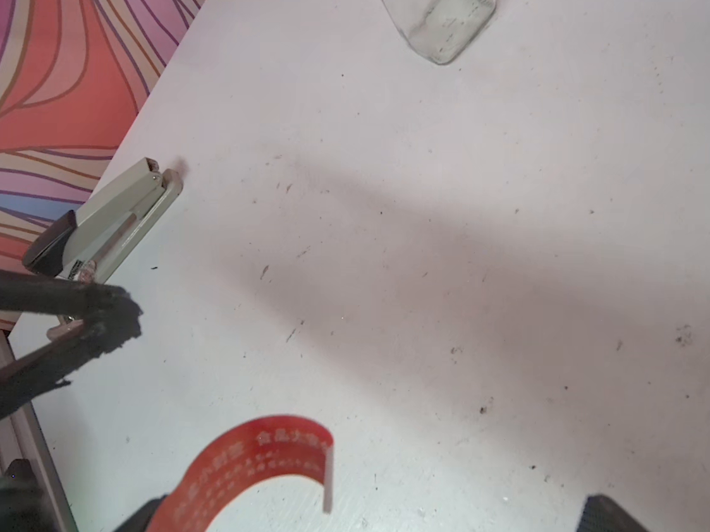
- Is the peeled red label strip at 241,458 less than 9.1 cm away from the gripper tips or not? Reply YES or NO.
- YES
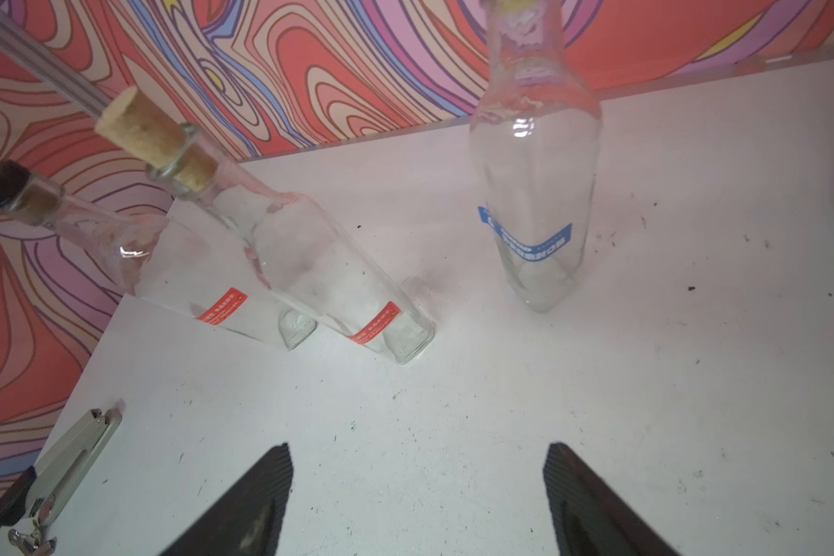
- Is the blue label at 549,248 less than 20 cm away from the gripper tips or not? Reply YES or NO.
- YES
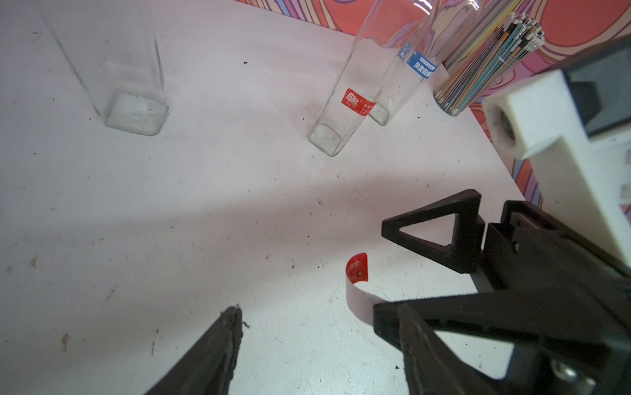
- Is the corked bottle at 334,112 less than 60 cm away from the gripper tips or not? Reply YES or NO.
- YES
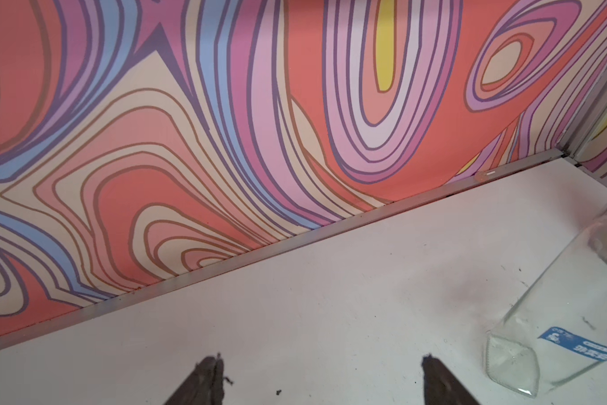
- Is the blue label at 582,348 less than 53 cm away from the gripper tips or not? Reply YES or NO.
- YES
